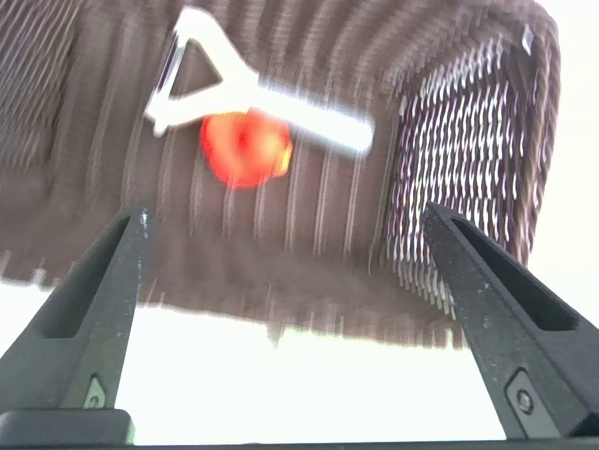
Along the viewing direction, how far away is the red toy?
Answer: 0.272 meters
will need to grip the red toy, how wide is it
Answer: 0.063 meters
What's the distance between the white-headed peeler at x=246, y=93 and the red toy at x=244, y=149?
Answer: 0.038 meters
